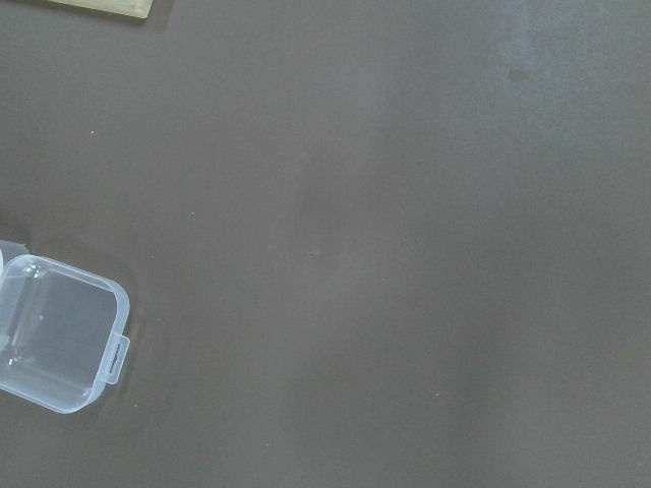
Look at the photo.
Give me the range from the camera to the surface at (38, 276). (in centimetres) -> 38.0 centimetres
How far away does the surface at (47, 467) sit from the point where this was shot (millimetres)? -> 372 millimetres
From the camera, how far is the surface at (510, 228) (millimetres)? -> 316 millimetres
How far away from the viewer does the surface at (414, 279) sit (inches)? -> 12.8 inches
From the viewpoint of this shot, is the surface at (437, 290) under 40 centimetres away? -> Yes
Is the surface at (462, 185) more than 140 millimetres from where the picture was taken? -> Yes
